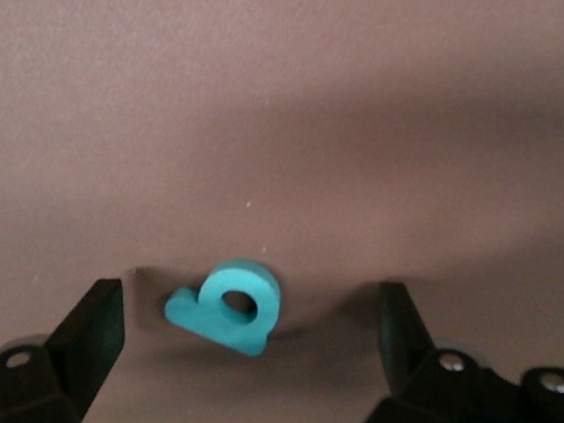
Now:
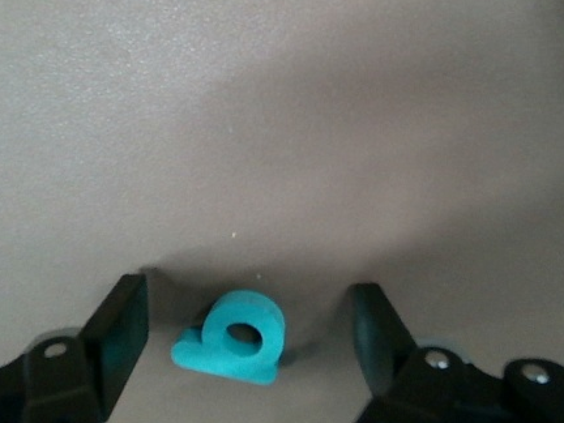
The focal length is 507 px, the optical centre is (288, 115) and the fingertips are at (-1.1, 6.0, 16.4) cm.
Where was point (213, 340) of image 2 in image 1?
[209, 302]
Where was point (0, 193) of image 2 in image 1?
[24, 119]
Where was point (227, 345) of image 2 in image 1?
[222, 310]
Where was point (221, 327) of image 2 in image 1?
[218, 291]
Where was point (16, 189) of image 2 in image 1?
[40, 118]
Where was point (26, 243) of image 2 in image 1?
[39, 173]
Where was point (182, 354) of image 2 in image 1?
[175, 311]
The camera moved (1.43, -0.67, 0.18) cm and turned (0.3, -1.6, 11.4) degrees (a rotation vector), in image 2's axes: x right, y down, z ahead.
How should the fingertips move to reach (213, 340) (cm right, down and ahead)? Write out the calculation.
Same point in image 1: (209, 302)
Lens distortion: small
Corrected for the turn = (209, 302) rotated by (-0.3, 1.6, -11.4) degrees = (262, 315)
Parallax in x = 262 - 213 = 49 px
Pixels from centre = 262 - 288 = -26 px
Depth = (focal length × move right - pixels from centre × move ahead) / parallax = (507 × 1.43 - (-26) × 0.18) / 49 = (725.01 - (-4.68)) / 49 = 729.69 / 49 = 14.9 cm
Right of the camera = (x - centre x) × depth / focal length = (213 - 288) × 14.9 / 507 = -2.2 cm
Down from the camera = (y - centre y) × depth / focal length = (340 - 115) × 14.9 / 507 = 6.6 cm
From the fingertips = (right, down, depth) - fingertips = (-2.2, 6.6, 14.9) - (-1.1, 6.0, 16.4) = (-1.1, 0.6, -1.5) cm
Between the fingers? yes
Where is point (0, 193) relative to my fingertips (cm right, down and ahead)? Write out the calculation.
Same point in image 1: (24, 119)
Lens distortion: small
Corrected for the turn = (24, 119) rotated by (-0.3, 1.6, -11.4) degrees = (48, 172)
Parallax in x = 48 - 0 = 48 px
Pixels from centre = 48 - 288 = -240 px
Depth = (focal length × move right - pixels from centre × move ahead) / parallax = (507 × 1.43 - (-240) × 0.18) / 48 = (725.01 - (-43.2)) / 48 = 768.21 / 48 = 16.0 cm
Right of the camera = (x - centre x) × depth / focal length = (0 - 288) × 16.0 / 507 = -9.1 cm
Down from the camera = (y - centre y) × depth / focal length = (193 - 115) × 16.0 / 507 = 2.5 cm
From the fingertips = (right, down, depth) - fingertips = (-9.1, 2.5, 16.0) - (-1.1, 6.0, 16.4) = (-8.0, -3.5, -0.4) cm
Between the fingers? no
